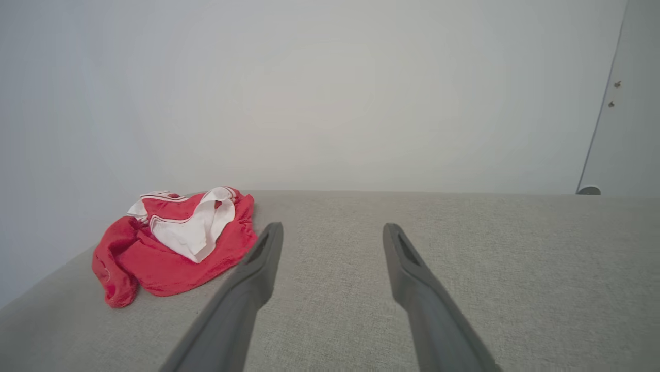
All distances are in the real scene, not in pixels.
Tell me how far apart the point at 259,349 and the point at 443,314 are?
8.53 inches

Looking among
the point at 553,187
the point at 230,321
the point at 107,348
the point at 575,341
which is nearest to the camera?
the point at 230,321

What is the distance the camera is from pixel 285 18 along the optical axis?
1.814 feet

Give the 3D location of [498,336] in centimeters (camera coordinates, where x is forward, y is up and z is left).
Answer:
(19.8, -12.0, -13.5)

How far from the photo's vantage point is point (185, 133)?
30.97 inches

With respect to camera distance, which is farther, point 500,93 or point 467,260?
point 500,93

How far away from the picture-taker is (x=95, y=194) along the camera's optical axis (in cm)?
86.0

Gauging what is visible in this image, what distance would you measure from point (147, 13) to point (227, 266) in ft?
2.38

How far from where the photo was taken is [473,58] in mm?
479

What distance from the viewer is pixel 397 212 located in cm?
38.1

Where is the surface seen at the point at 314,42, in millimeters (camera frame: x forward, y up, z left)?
(557, 316, 32)

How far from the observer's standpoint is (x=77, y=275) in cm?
39.7

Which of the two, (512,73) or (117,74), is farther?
(117,74)

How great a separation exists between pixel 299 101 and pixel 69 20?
2.303ft

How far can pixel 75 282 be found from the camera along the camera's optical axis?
0.38 m

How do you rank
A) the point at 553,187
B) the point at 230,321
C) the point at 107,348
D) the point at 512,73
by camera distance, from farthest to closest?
1. the point at 553,187
2. the point at 512,73
3. the point at 107,348
4. the point at 230,321

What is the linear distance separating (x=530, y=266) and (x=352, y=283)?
0.590 ft

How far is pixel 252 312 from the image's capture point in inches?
3.01

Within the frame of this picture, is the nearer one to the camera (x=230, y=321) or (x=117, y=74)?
(x=230, y=321)

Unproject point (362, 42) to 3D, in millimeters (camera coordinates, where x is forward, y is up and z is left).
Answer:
(529, 299, -69)

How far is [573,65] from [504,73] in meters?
0.11

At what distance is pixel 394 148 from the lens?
610 mm

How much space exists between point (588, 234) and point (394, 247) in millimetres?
328
